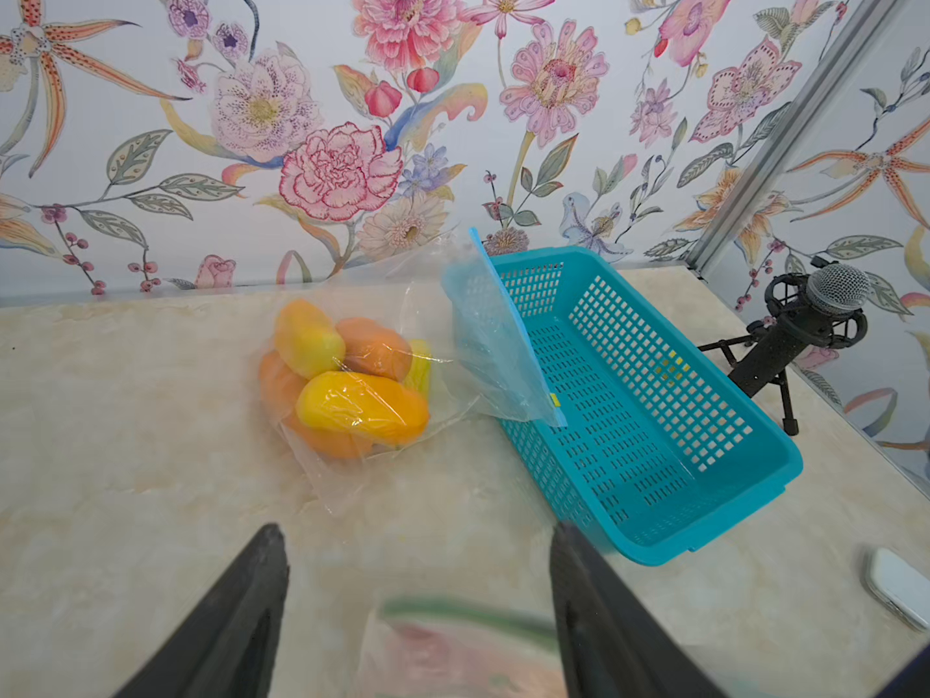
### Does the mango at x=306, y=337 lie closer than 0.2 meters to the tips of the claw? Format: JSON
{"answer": false}

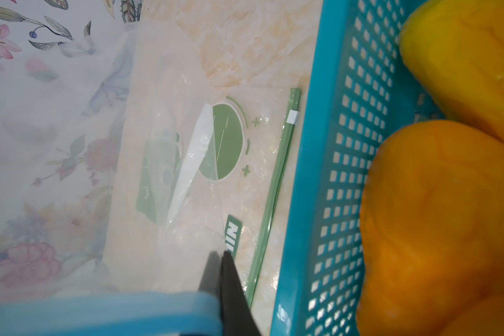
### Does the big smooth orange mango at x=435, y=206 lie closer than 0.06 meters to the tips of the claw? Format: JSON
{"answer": false}

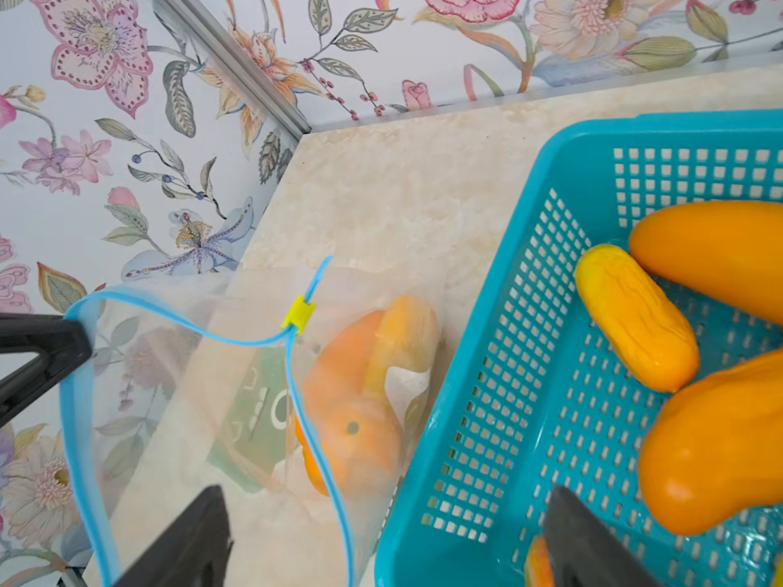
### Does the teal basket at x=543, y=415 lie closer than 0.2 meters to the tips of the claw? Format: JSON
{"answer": false}

